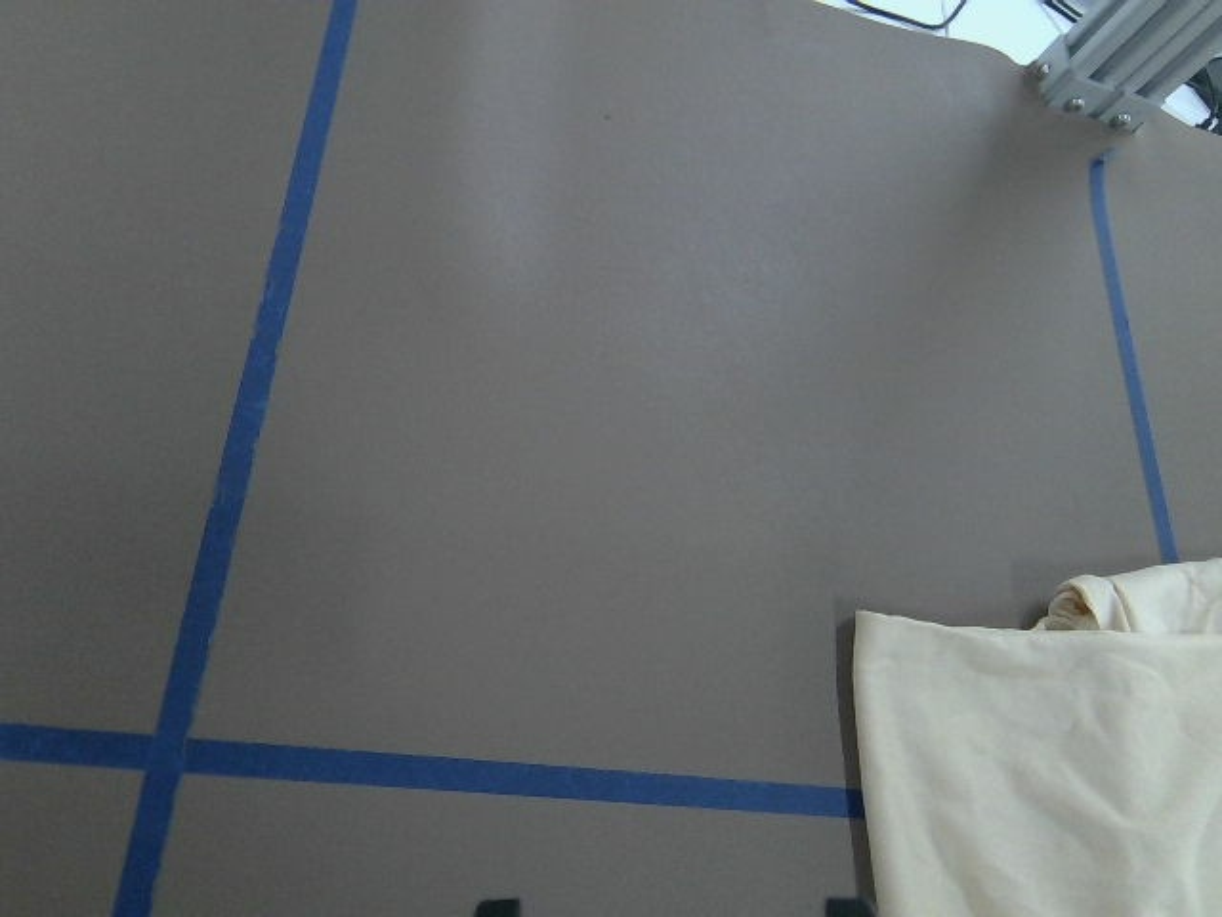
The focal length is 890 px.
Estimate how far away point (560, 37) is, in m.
0.414
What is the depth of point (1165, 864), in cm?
33.6
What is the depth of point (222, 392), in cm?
30.7
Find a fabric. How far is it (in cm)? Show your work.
Location: (1177, 597)
Edges: (1128, 573), (1130, 630)
Apparent size = sqrt((1130 - 1128)^2 + (630 - 573)^2) = 57 px
Real size: about 2.6 cm
Depth = focal length * real size / apparent size = 890 * 2.6 / 57 = 40.6 cm
